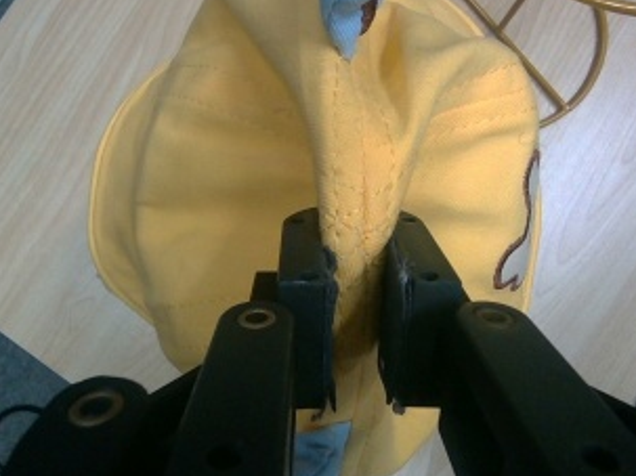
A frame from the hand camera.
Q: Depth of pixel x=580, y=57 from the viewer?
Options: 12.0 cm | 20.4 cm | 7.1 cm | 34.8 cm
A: 34.8 cm
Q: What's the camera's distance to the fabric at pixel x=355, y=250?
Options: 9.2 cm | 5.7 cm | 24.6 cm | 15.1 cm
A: 9.2 cm
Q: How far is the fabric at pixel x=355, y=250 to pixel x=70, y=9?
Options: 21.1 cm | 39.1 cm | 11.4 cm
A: 39.1 cm
